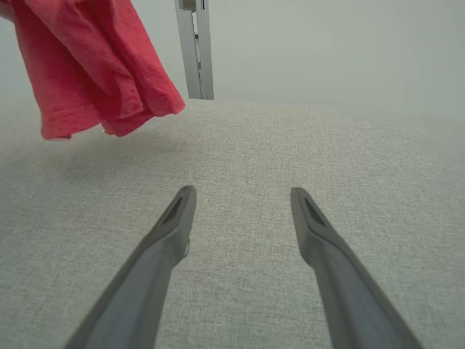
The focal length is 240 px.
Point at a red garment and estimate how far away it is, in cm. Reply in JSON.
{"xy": [101, 84], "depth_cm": 18.5}
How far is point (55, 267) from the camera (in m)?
0.162
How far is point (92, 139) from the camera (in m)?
0.279
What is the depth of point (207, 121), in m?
0.316
